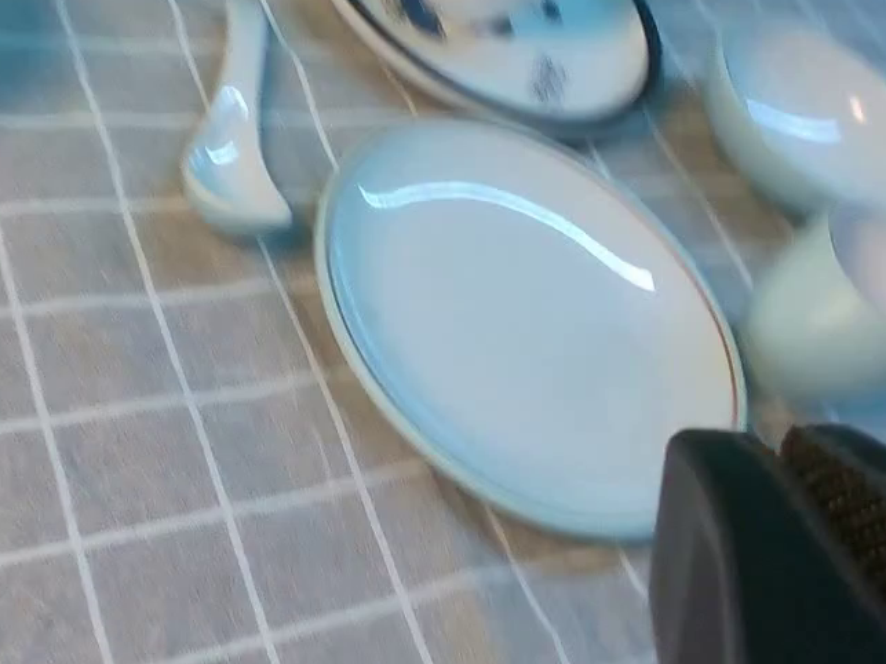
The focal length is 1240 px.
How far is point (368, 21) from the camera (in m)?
0.524
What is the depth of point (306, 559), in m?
0.379
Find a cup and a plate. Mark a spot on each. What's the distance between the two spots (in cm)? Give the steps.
Cup: at (861, 316), depth ≈ 45.2 cm
Plate: at (531, 332), depth ≈ 47.1 cm
Gap in the image plane ≈ 11.6 cm
Depth gap = 47.1 - 45.2 = 1.9 cm
Total distance = √(gap in the image plane² + depth gap²) = √(11.6² + 1.9²) = 11.8 cm
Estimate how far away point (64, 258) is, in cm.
40.8
